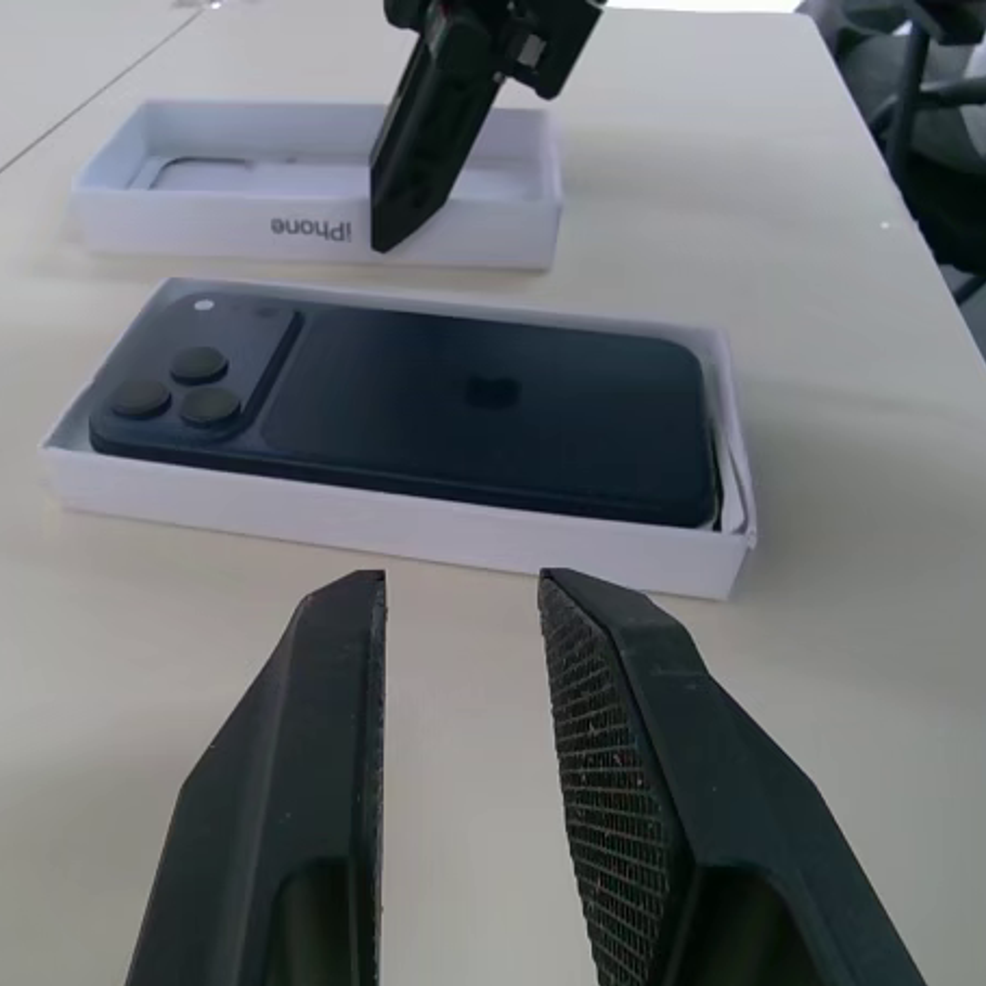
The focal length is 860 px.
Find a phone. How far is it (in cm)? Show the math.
Pixel: (462, 410)
Edge pixels: (117, 370), (711, 437)
Span in the image = √((711 - 117)² + (437 - 370)²) = 598 px
Real span ≈ 15.2 cm
Distance from the camera = focal length · real span / span in the image = 860 · 15.2 / 598 = 21.9 cm
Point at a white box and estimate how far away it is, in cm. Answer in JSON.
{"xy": [170, 167], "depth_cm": 36.4}
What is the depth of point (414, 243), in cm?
30.2
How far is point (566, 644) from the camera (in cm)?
8.8
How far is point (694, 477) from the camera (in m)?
0.19
